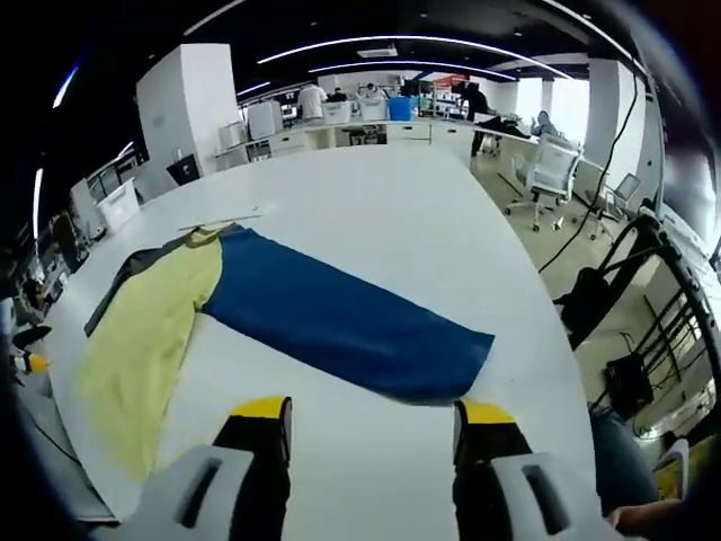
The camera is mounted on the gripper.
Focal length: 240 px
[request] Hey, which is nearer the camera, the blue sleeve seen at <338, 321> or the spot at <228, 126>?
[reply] the blue sleeve seen at <338, 321>
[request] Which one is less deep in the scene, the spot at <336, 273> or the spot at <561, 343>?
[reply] The spot at <561, 343> is nearer the lens.
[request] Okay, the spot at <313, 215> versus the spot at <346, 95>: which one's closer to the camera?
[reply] The closer one is the spot at <313, 215>.
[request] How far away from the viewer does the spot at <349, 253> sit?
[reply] About 11.9 inches.
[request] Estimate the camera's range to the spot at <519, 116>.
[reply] About 128.2 inches from the camera.
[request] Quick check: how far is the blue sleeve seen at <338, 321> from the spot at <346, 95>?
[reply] That's roughly 276.8 inches.
